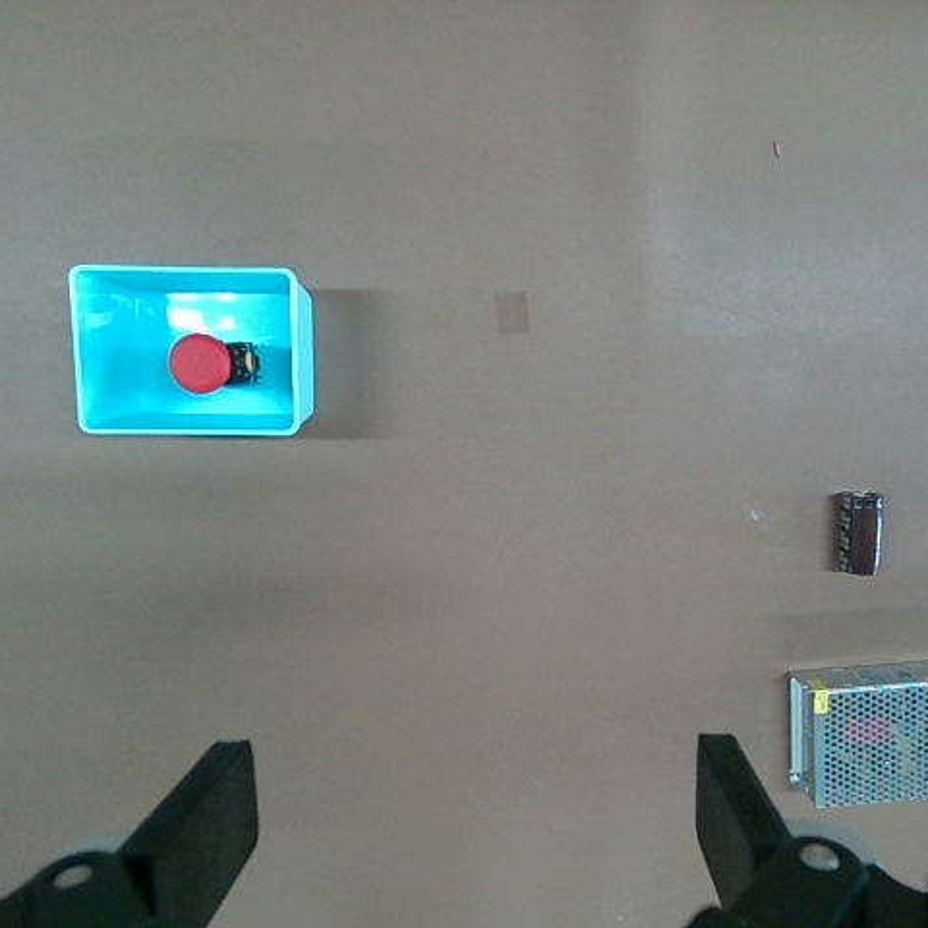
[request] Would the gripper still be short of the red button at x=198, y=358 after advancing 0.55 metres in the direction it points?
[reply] no
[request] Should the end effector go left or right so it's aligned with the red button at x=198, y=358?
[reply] left
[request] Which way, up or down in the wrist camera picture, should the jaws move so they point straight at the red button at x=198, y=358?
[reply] up
